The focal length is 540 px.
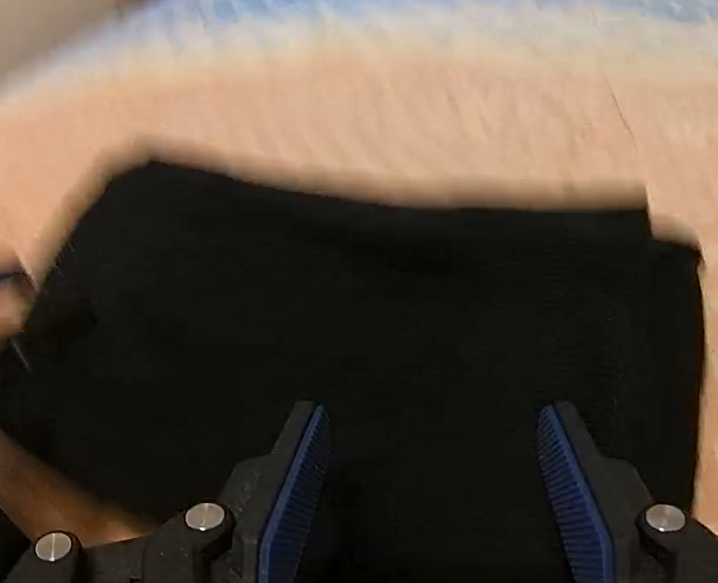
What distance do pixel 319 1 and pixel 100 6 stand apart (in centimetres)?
183.3

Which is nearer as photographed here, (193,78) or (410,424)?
(410,424)

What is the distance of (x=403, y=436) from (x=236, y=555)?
82 mm

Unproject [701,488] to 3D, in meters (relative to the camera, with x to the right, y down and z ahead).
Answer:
(0.101, 0.061, 0.129)

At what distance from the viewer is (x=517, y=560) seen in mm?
115

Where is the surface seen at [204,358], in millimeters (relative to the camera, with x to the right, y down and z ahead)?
(-54, 23, 179)

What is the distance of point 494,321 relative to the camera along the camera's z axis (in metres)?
0.166

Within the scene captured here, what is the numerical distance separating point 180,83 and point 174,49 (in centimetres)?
19.2

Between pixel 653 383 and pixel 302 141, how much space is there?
11.26 inches

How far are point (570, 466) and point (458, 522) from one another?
50 millimetres

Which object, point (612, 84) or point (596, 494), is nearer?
point (596, 494)

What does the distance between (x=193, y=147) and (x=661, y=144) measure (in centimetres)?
33.6

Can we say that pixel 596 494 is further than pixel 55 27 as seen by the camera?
No

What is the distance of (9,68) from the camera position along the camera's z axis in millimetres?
1624

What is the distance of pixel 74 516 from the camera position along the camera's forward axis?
0.632ft

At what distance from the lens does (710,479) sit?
12.9 centimetres

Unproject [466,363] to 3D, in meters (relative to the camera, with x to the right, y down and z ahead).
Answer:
(0.032, 0.022, 0.159)

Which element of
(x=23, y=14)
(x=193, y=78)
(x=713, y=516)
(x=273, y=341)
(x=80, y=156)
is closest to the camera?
(x=713, y=516)

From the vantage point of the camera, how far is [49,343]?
175 mm

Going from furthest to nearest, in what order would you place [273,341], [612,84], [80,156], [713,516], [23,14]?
[23,14] > [80,156] > [612,84] > [273,341] > [713,516]

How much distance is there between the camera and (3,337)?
5.84 inches

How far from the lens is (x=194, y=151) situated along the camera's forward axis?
391 mm

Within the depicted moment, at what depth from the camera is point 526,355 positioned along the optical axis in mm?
155
